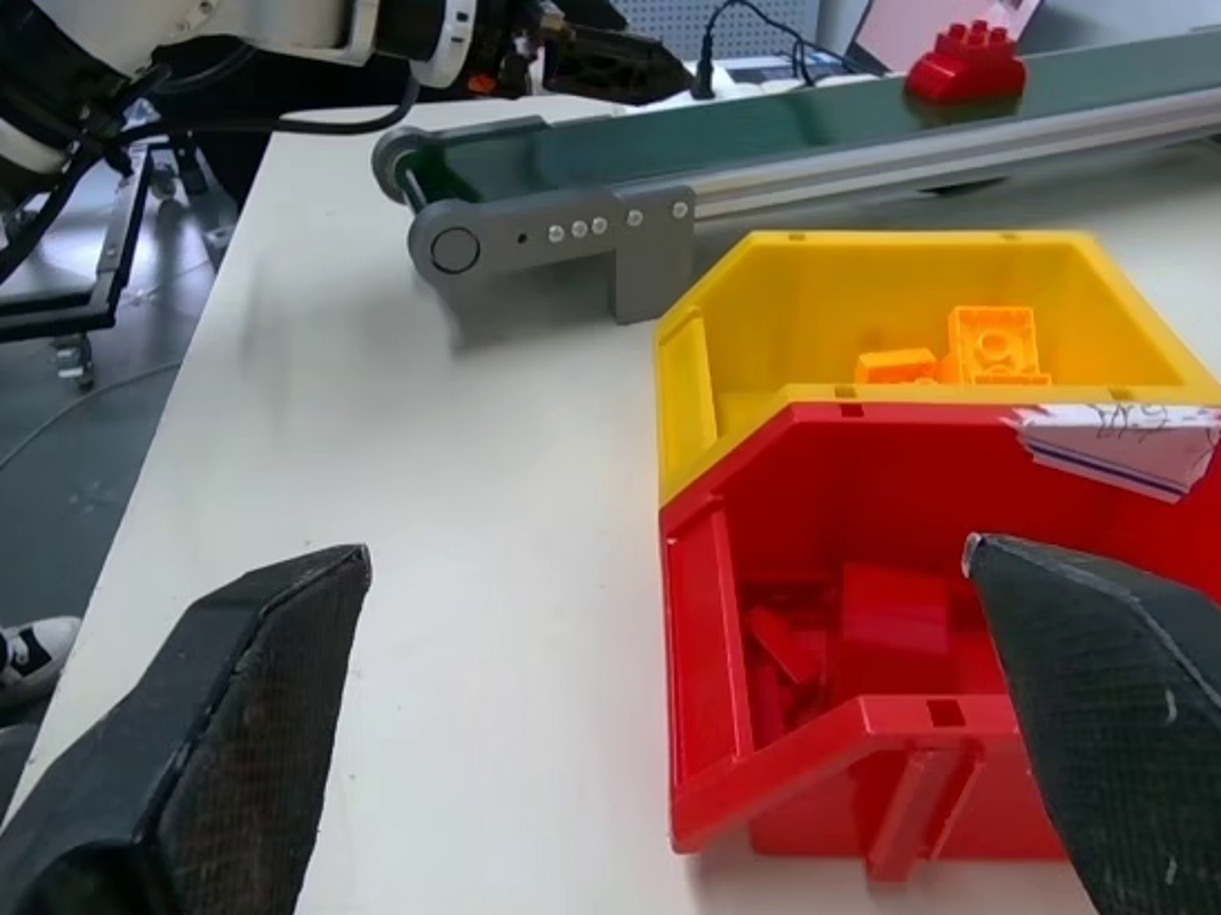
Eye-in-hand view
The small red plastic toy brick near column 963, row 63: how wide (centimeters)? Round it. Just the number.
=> 6
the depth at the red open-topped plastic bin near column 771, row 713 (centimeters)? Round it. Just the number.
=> 26
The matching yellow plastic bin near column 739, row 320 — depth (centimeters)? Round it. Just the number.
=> 37
